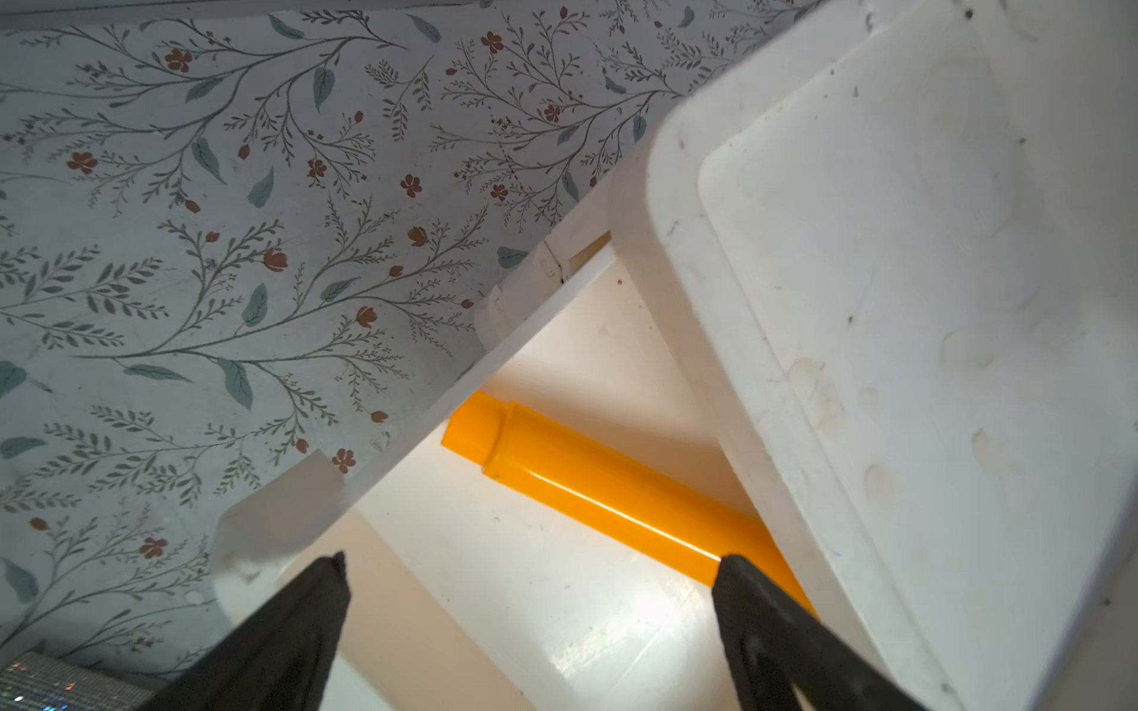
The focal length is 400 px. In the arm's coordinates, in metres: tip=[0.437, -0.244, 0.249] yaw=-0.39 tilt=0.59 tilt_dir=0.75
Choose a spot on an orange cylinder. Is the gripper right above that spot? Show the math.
Orange cylinder: pixel (603, 492)
Where the gripper would land: (490, 487)
Gap right in the picture ~ 0.042 m
Gap up in the picture ~ 0.000 m
Picture right, in the arm's axes = (cos(yaw), sin(yaw)) = (cos(-0.39), sin(-0.39)) = (0.925, -0.380)
Picture up, in the arm's axes = (-sin(yaw), cos(yaw)) = (0.380, 0.925)
Move = gap right * picture right + gap up * picture up = 0.042 * (0.925, -0.380) + 0.000 * (0.380, 0.925) = (0.039, -0.016) m
Target = tip + move = (0.437, -0.244) + (0.039, -0.016) = (0.476, -0.260) m
Length of the move = sqrt(0.039**2 + (-0.016)**2) = 0.042 m
Lined up (within 0.02 m)? 0.042 >= 0.02, so no
